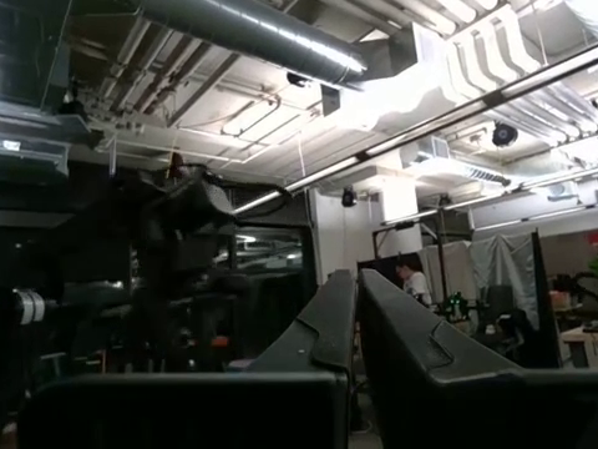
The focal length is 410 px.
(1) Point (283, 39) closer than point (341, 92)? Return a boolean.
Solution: True
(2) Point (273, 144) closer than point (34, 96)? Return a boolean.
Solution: False
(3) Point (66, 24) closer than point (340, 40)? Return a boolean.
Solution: True
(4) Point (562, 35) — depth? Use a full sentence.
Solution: Seen from the camera, point (562, 35) lies at a depth of 2.69 m.
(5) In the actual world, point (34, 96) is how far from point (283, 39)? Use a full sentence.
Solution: Between point (34, 96) and point (283, 39), the distance is 1.66 m.
